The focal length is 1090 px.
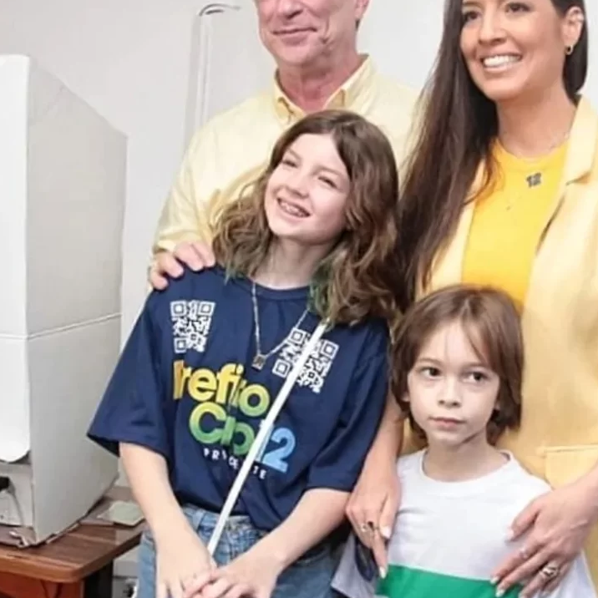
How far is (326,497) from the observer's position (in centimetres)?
138

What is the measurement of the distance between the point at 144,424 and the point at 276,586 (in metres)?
0.27

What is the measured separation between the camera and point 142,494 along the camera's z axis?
54.6 inches

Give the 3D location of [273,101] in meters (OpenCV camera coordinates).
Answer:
(-0.04, -0.32, 1.73)

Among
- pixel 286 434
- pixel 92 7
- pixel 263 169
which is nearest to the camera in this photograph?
pixel 286 434

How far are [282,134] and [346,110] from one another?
10cm

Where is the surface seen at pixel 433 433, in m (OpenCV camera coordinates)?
(0.17, 0.17, 1.35)

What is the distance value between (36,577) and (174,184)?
2.15ft

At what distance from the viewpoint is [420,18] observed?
201 cm

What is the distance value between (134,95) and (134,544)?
1.06 metres

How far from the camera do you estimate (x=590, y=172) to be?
1388mm

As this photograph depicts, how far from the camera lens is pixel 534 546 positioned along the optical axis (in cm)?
132

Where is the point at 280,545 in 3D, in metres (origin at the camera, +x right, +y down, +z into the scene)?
(-0.02, 0.30, 1.33)

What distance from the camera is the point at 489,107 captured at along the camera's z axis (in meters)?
1.50

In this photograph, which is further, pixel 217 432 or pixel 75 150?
pixel 75 150

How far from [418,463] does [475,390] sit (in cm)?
15

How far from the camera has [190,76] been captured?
2.34 m

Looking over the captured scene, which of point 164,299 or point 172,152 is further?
point 172,152

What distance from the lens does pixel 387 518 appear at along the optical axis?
136cm

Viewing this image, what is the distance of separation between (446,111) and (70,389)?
0.74m

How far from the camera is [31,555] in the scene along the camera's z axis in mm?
1657

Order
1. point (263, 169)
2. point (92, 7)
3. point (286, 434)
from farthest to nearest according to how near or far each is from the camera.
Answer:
1. point (92, 7)
2. point (263, 169)
3. point (286, 434)

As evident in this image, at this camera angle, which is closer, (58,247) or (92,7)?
(58,247)
